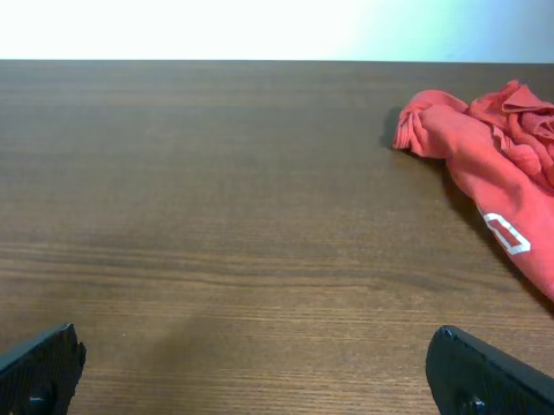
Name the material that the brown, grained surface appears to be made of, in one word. Wood
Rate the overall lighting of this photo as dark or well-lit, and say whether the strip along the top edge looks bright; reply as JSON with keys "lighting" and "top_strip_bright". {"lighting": "well-lit", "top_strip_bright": true}
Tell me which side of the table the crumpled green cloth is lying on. The crumpled cloth is red, not green, and it lies on the right side.
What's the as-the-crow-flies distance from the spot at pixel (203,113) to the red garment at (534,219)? approximately 35.0 cm
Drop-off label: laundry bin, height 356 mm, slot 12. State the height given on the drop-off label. The drop-off label gives a height of 356 mm.
